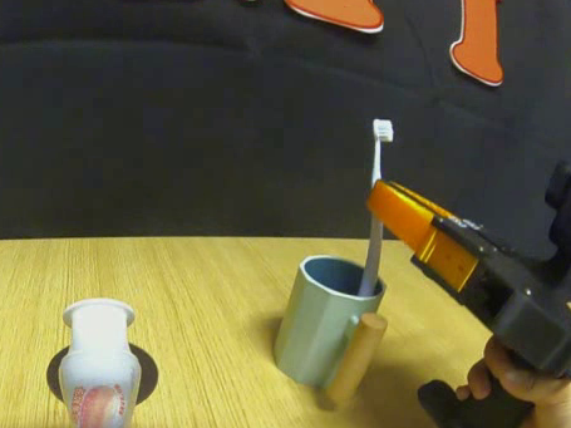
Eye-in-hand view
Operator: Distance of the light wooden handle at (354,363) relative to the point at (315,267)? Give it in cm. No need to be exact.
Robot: 12cm
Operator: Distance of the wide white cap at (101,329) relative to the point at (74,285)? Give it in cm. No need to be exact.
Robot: 37cm
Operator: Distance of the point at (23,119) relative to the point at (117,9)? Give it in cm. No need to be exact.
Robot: 23cm
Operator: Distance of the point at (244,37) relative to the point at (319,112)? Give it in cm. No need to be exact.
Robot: 18cm
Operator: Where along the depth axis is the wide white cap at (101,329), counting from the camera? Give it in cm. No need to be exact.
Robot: 12cm
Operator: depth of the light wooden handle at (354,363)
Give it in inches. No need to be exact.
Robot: 12in
